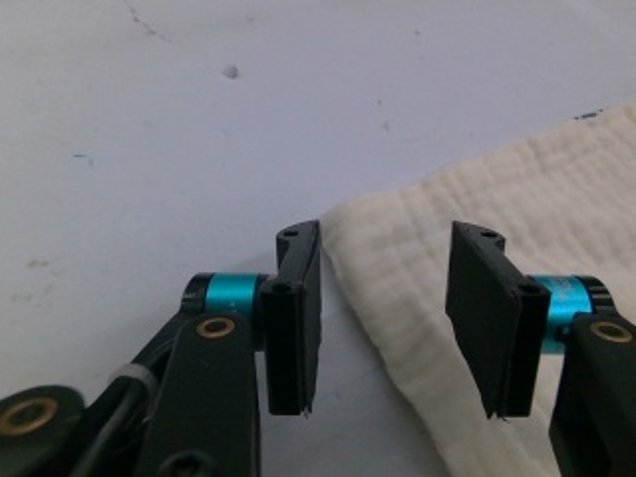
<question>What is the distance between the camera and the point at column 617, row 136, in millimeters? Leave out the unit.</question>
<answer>167</answer>
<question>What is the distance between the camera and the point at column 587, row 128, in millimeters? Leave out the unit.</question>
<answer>167</answer>
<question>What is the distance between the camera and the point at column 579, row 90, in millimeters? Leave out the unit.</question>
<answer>180</answer>
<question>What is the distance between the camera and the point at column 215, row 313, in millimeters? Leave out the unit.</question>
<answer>73</answer>
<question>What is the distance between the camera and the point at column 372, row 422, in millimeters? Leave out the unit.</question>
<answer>101</answer>
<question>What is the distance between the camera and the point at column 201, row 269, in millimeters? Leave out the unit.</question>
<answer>117</answer>
